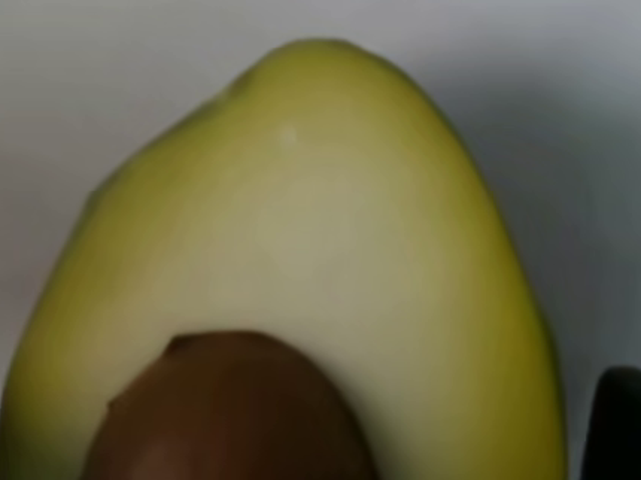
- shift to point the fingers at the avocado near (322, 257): 0.4 in right and 1.0 in up
